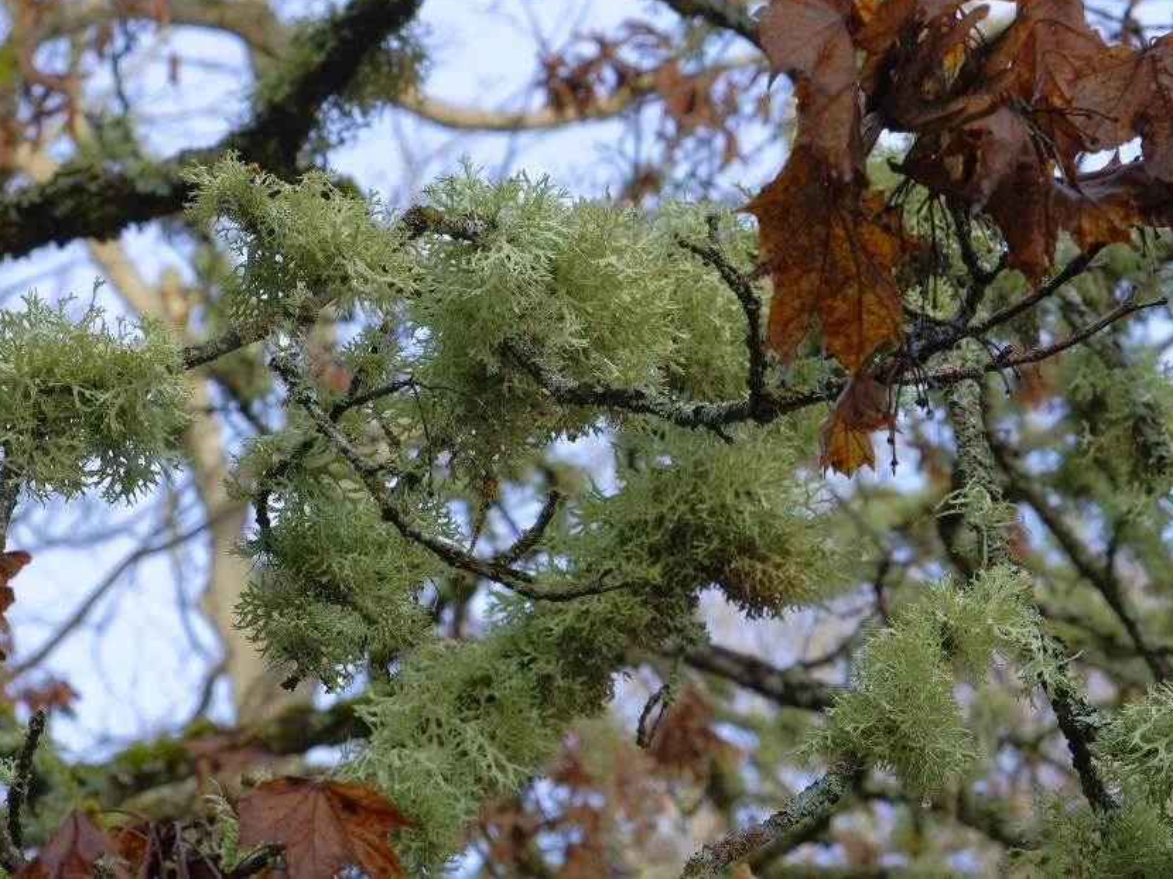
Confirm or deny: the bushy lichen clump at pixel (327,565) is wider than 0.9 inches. Yes
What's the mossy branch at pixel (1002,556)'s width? Around 0.4 inches
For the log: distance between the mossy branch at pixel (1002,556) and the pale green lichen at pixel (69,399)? Around 11.9 inches
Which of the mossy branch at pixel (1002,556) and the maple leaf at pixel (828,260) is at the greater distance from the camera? The mossy branch
